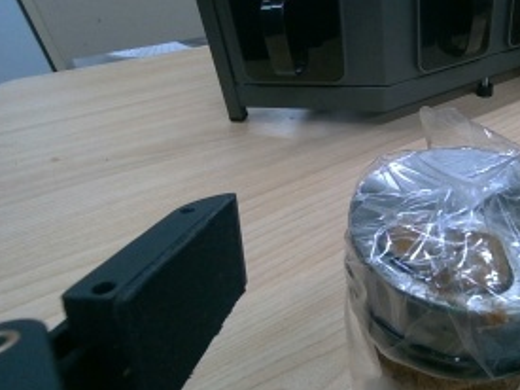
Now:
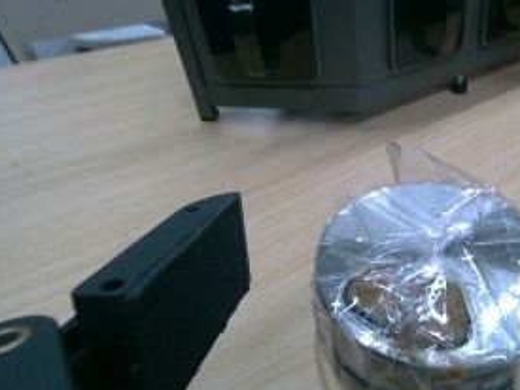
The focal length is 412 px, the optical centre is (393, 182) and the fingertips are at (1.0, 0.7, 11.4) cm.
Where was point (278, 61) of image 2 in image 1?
[307, 61]
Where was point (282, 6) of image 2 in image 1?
[312, 5]
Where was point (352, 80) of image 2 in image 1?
[378, 79]
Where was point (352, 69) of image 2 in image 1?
[379, 67]
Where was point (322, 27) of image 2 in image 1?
[350, 27]
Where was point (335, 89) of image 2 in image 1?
[361, 88]
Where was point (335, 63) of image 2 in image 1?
[362, 61]
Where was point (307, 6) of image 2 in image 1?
[335, 5]
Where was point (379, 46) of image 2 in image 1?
[405, 45]
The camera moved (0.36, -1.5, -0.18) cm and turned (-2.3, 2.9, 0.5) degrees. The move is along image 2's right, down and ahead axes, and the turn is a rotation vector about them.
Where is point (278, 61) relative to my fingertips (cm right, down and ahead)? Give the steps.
In image 1: (307, 61)
Lens distortion: small
Corrected for the turn = (307, 61) rotated by (2.3, -2.9, -0.5) degrees = (283, 42)
Disparity in y = 42 - 61 = -19 px
Pixels from centre = 42 - 182 = -140 px
Depth = (focal length · move down - pixels from centre · move ahead) / disparity = (412 · (-1.5) - (-140) · (-0.18)) / (-19) = (-618 - 25.2) / (-19) = -643.2 / (-19) = 33.9 cm
Right of the camera = (x - centre x) · depth / focal length = (278 - 393) · 33.9 / 412 = -9.5 cm
Down from the camera = (y - centre y) · depth / focal length = (61 - 182) · 33.9 / 412 = -10.0 cm
From the fingertips = (right, down, depth) - fingertips = (-9.5, -10.0, 33.9) - (1.0, 0.7, 11.4) = (-10.5, -10.7, 22.5) cm
Between the fingers? no
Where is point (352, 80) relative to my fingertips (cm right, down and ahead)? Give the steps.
In image 1: (378, 79)
Lens distortion: small
Corrected for the turn = (378, 79) rotated by (2.3, -2.9, -0.5) degrees = (356, 61)
Disparity in y = 61 - 80 = -19 px
Pixels from centre = 61 - 182 = -121 px
Depth = (focal length · move down - pixels from centre · move ahead) / disparity = (412 · (-1.5) - (-121) · (-0.18)) / (-19) = (-618 - 21.78) / (-19) = -639.78 / (-19) = 33.7 cm
Right of the camera = (x - centre x) · depth / focal length = (352 - 393) · 33.7 / 412 = -3.4 cm
Down from the camera = (y - centre y) · depth / focal length = (80 - 182) · 33.7 / 412 = -8.3 cm
From the fingertips = (right, down, depth) - fingertips = (-3.4, -8.3, 33.7) - (1.0, 0.7, 11.4) = (-4.4, -9.0, 22.3) cm
Between the fingers? no
